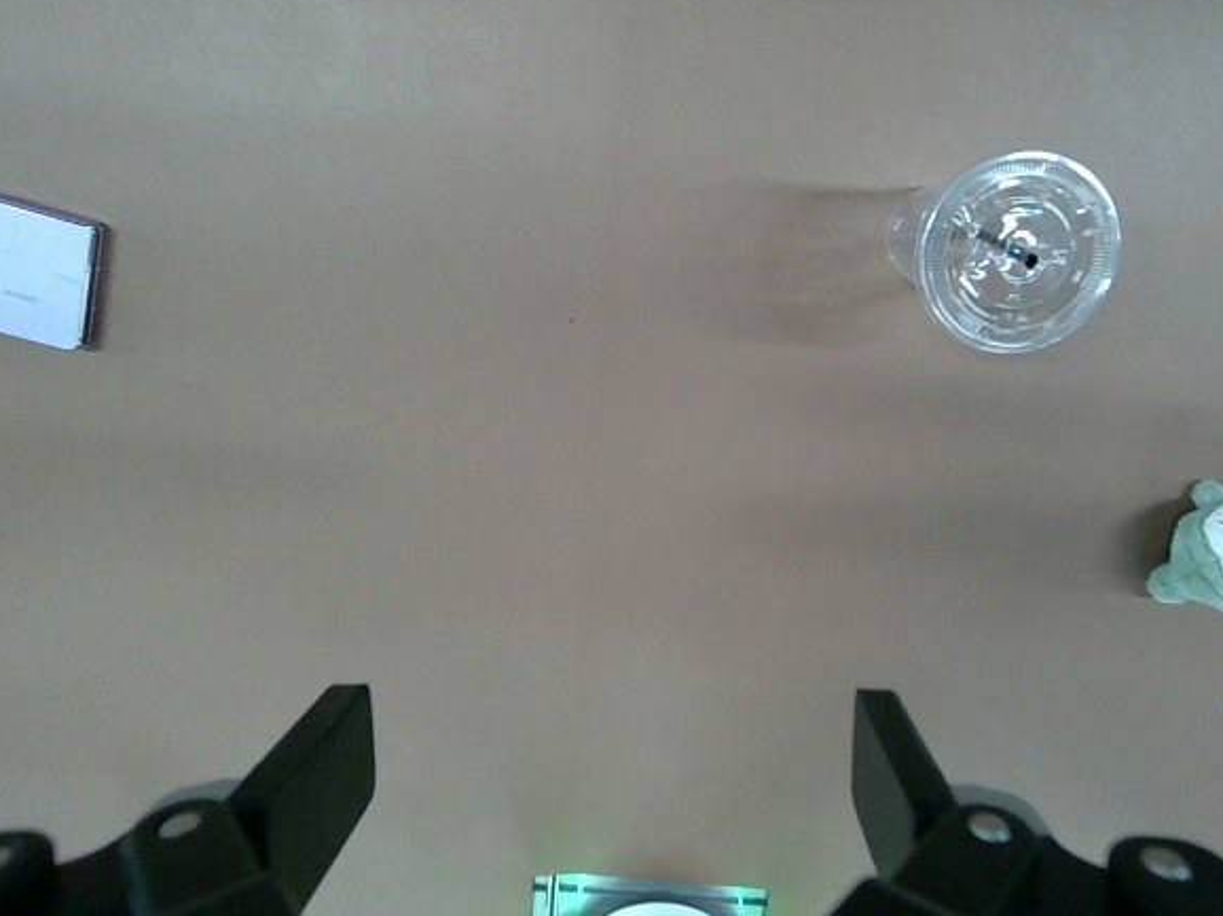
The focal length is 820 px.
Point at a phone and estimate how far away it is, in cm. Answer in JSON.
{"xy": [45, 273], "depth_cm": 51.9}
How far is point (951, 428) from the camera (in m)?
0.572
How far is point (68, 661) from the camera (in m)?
0.611
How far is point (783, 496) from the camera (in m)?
0.584
